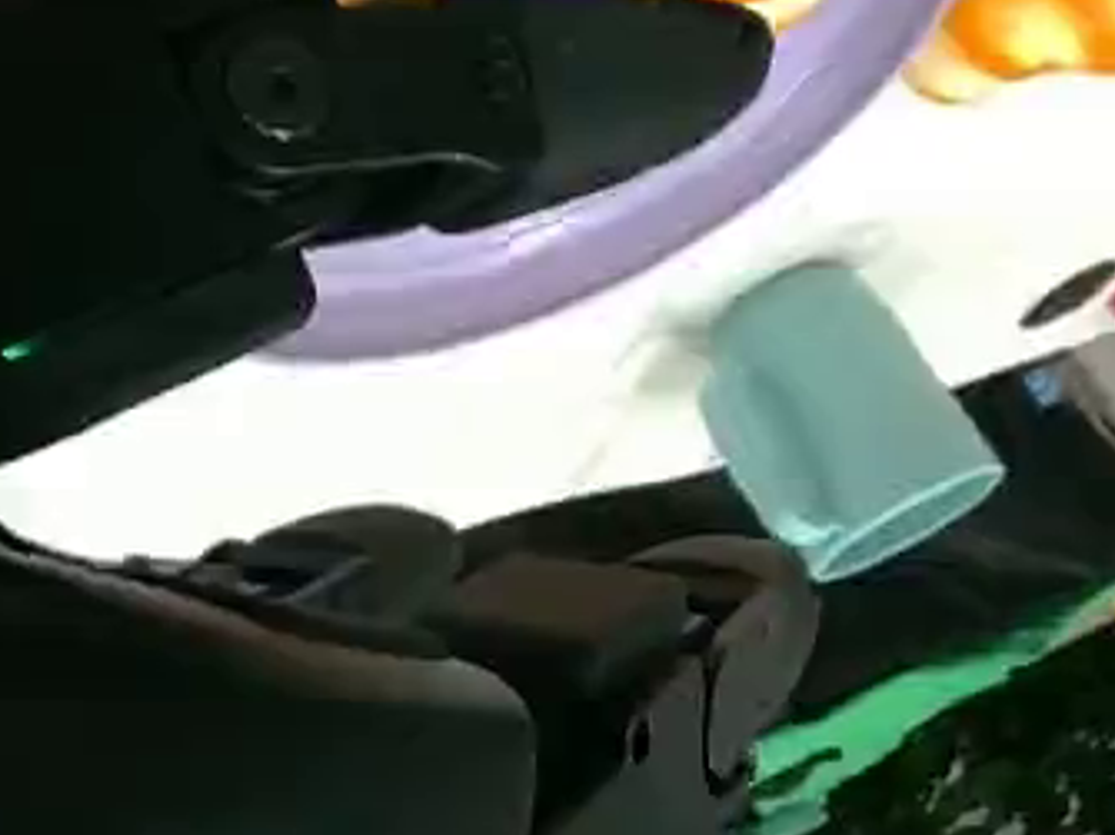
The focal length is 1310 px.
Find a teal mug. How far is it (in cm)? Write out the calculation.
Pixel: (840, 434)
Endpoints: (743, 298), (917, 542)
Size in the image = √((917 − 743)² + (542 − 298)²) = 300 px
Actual size ≈ 10.8 cm
Depth = focal length × actual size / size in the image = 1310 × 10.8 / 300 = 47.2 cm
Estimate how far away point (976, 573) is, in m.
0.97
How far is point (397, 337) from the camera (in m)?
0.32
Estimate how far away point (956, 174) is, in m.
0.47
